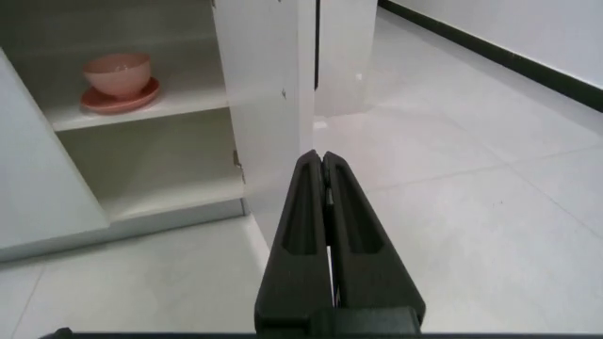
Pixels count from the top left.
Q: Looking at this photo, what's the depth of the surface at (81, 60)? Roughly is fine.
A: 89 cm.
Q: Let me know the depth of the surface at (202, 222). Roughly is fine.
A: 95 cm.
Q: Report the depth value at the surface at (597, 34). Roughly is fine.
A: 136 cm.
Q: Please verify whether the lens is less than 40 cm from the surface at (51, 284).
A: No.
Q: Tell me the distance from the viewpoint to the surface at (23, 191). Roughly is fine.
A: 69 cm.
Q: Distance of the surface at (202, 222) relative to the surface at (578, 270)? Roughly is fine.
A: 106 cm.
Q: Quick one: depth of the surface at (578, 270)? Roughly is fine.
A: 81 cm.
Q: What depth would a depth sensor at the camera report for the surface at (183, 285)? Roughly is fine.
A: 80 cm.
